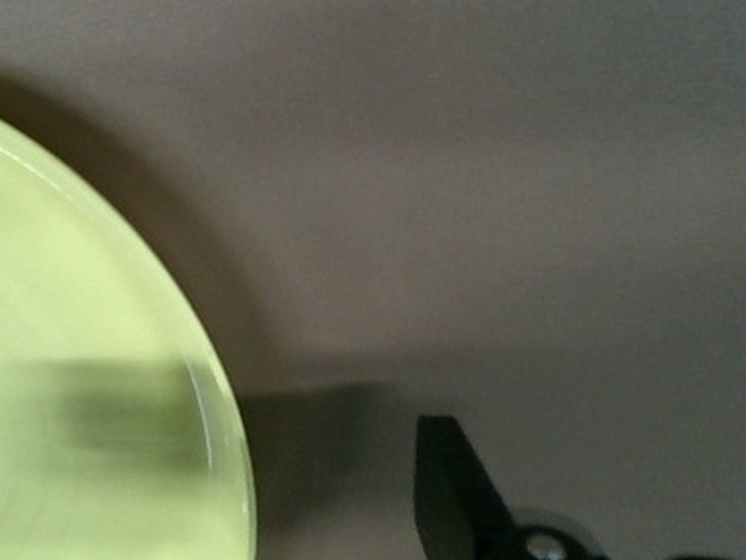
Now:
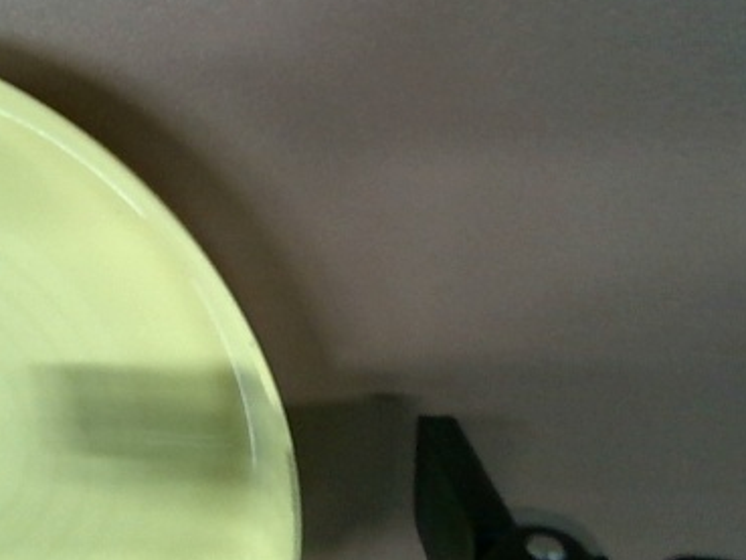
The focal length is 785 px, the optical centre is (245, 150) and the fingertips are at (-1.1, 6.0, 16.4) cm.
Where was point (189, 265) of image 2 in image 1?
[141, 268]
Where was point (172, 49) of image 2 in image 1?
[132, 69]
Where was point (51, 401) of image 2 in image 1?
[10, 404]
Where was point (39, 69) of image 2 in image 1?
out of view
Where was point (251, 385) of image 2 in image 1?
[204, 379]
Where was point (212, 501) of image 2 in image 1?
[170, 492]
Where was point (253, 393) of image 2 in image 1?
[206, 386]
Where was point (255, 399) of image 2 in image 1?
[208, 392]
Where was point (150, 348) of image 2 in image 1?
[106, 349]
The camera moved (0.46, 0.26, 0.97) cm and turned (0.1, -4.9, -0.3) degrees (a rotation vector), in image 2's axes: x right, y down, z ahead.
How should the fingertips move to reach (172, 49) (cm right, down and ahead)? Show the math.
Match in image 1: (132, 69)
Lens distortion: small
Without the rotation = (132, 69) rotated by (-0.1, 4.9, 0.3) degrees = (200, 71)
Parallax in x = 200 − 172 = 28 px
Pixels from centre = 200 − 245 = -45 px
Depth = (focal length × move right − pixels from centre × move ahead) / parallax = (785 × 0.46 − (-45) × 0.97) / 28 = (361.1 − (-43.65)) / 28 = 404.75 / 28 = 14.5 cm
Right of the camera = (x − centre x) × depth / focal length = (172 − 245) × 14.5 / 785 = -1.3 cm
Down from the camera = (y − centre y) × depth / focal length = (49 − 150) × 14.5 / 785 = -1.9 cm
Offset = (right, down, depth) − fingertips = (-1.3, -1.9, 14.5) − (-1.1, 6.0, 16.4) = (-0.2, -7.9, -1.9) cm
Between the fingers? no
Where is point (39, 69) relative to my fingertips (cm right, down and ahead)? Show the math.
Match in image 1: out of view, so can't triangulate
Depth ≈ 15.1 cm
Right of the camera = (x − centre x) × depth / focal length = (39 − 245) × 15.1 / 785 = -4.0 cm
Down from the camera = (y − centre y) × depth / focal length = (69 − 150) × 15.1 / 785 = -1.6 cm
Offset = (right, down, depth) − fingertips = (-4.0, -1.6, 15.1) − (-1.1, 6.0, 16.4) = (-2.9, -7.6, -1.3) cm
Between the fingers? no
